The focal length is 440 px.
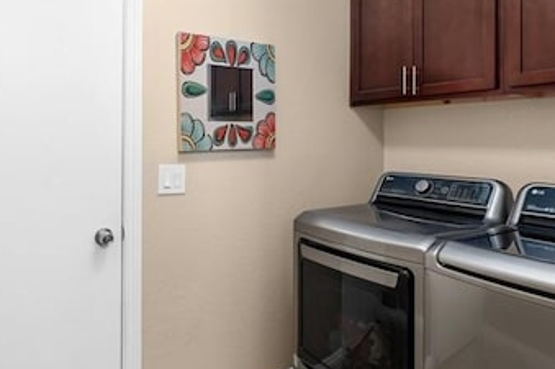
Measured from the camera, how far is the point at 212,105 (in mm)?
1994

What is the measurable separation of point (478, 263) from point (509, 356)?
0.85 feet

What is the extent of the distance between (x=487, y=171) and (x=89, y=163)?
1.86 metres

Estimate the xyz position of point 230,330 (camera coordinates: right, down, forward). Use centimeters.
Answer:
(-23, 70, 218)

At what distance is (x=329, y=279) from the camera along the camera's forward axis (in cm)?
188

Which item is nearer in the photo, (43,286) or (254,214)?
(43,286)

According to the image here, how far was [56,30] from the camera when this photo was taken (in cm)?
159

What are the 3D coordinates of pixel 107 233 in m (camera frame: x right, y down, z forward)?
(-0.68, 0.19, 1.76)

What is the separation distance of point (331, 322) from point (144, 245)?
0.85 meters

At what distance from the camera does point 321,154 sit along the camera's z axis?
2.45 meters

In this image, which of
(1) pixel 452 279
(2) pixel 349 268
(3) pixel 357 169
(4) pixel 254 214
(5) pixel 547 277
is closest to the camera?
(5) pixel 547 277

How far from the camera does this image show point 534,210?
173cm

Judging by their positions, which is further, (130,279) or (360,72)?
(360,72)

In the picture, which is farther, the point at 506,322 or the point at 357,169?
the point at 357,169

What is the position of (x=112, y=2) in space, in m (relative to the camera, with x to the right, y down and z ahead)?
(-0.66, -0.73, 1.70)

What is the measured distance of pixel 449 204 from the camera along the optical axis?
2.03 m

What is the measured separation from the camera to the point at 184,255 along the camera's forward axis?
1996 mm

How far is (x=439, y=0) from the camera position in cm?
202

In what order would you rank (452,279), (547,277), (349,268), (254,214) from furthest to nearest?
(254,214) → (349,268) → (452,279) → (547,277)

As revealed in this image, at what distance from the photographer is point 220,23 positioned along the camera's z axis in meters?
2.02

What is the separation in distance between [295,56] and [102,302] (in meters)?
1.49

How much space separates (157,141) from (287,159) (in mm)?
714

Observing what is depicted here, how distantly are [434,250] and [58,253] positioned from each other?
4.45 feet
